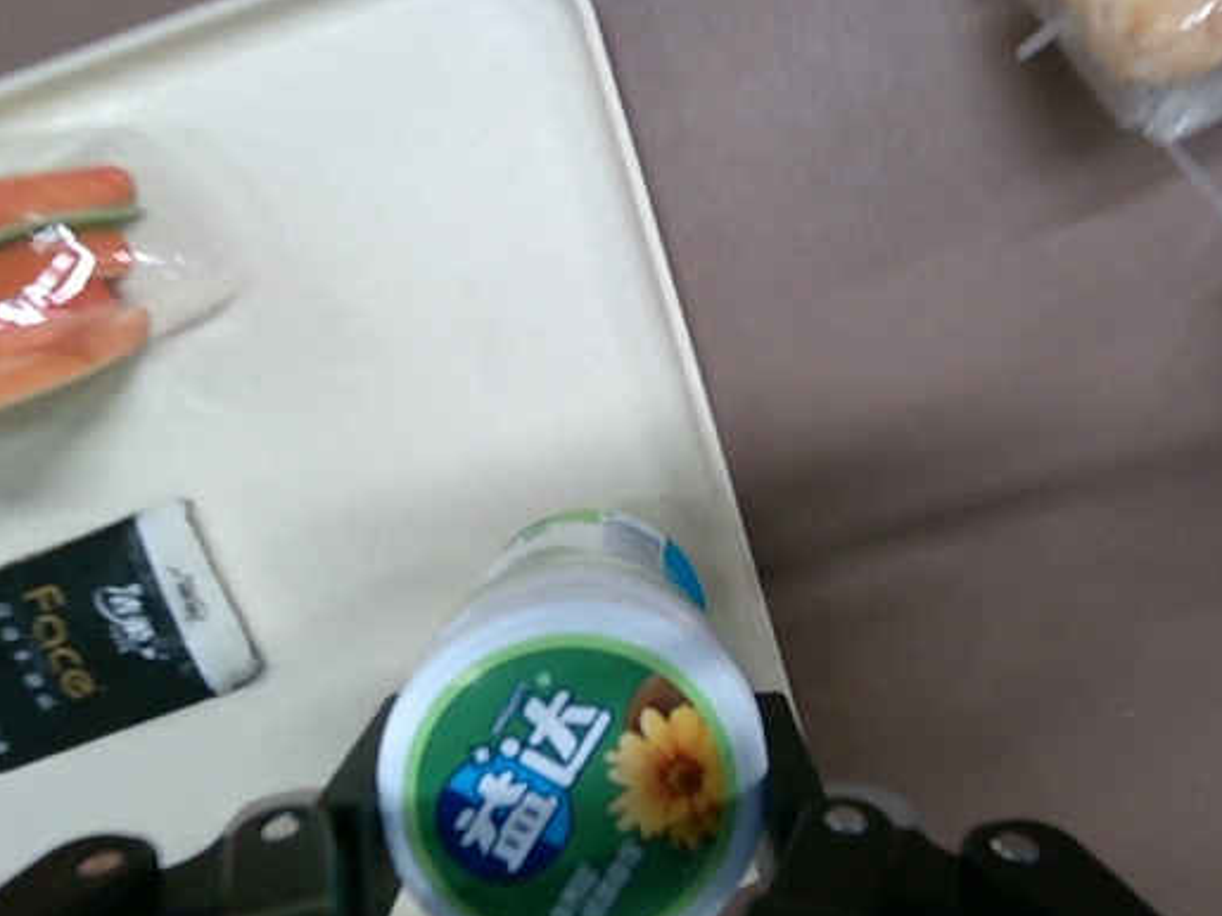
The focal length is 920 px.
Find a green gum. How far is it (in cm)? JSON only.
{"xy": [575, 800], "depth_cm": 12.3}
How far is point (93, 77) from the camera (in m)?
0.25
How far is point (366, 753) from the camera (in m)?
0.13
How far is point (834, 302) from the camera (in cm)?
23.9
